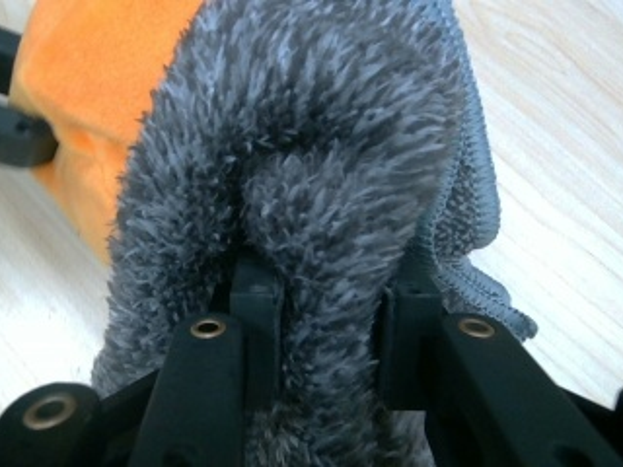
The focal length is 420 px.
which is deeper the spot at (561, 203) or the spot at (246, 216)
spot at (561, 203)
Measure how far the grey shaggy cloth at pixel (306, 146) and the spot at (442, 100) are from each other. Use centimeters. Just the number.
2.5
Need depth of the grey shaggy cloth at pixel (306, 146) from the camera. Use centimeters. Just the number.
7.7
